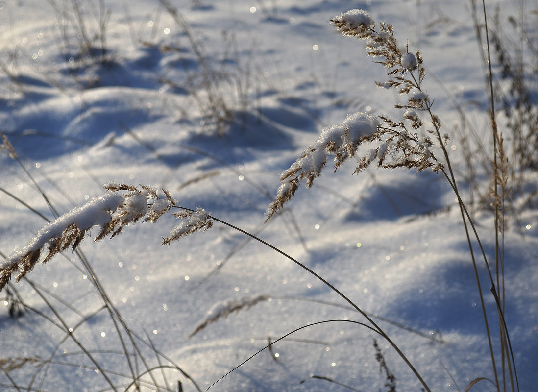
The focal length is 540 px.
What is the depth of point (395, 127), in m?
0.48
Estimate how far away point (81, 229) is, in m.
0.41
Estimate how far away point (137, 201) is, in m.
0.43
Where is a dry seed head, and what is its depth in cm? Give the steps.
Pixel: (189, 224)
Edge pixels: (162, 239), (208, 214)
Size in pixels = √((208 - 162)² + (239 - 214)²) = 52 px
True size ≈ 4.4 cm
Distance = focal length × true size / size in pixels = 540 × 4.4 / 52 = 45.7 cm
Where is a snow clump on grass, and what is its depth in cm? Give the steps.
Pixel: (319, 153)
Edge pixels: (265, 213), (372, 115)
Size in pixels = √((372 - 265)² + (213 - 115)²) = 145 px
True size ≈ 12.1 cm
Distance = focal length × true size / size in pixels = 540 × 12.1 / 145 = 45.1 cm
